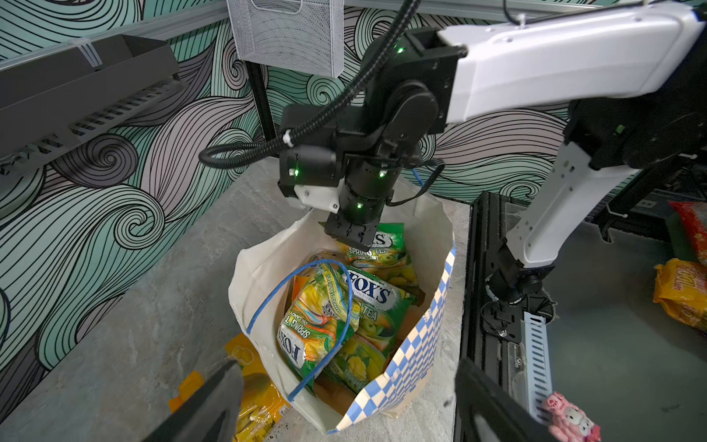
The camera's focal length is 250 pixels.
> How far to the left or right of where the gripper is pointing is the paper bag at [405, 367]? [mm]
59 mm to the right
> Along the gripper's pointing direction, how far is the fingertip plane from the paper bag at [405, 367]? [mm]
100 mm
